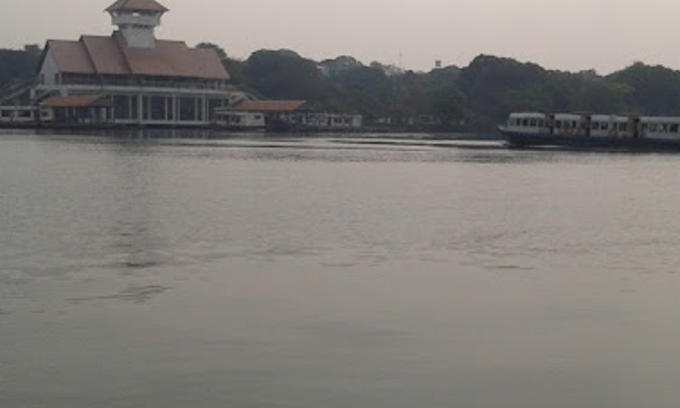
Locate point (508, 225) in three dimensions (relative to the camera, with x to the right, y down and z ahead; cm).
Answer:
(290, 37, 1890)

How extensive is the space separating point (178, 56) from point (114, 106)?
5.78 m

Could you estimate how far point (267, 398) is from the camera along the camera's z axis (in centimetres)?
723

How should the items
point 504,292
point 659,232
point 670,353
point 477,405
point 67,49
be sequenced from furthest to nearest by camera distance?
point 67,49 → point 659,232 → point 504,292 → point 670,353 → point 477,405

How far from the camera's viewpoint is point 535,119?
5970 cm

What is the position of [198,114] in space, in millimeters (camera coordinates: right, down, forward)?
(-10034, -6404, 79205)

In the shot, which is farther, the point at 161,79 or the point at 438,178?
the point at 161,79

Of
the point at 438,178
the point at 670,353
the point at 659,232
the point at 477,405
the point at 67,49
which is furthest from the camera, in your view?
the point at 67,49

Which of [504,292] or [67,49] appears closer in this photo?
[504,292]

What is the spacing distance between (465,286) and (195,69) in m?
65.6

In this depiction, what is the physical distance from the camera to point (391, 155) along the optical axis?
1888 inches

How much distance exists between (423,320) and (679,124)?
5080 cm

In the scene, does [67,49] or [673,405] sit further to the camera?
[67,49]

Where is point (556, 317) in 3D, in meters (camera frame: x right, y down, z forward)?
(2.05, 1.07, 10.34)

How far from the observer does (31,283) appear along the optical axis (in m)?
11.6

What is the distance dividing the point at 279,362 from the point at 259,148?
44.5 meters

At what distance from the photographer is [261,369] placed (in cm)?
804

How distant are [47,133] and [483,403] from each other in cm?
6410

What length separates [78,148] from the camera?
47.2 m

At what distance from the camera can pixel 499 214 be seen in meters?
20.8

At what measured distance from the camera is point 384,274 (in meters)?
13.0

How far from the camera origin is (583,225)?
19.3 meters

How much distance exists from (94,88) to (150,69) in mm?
3822
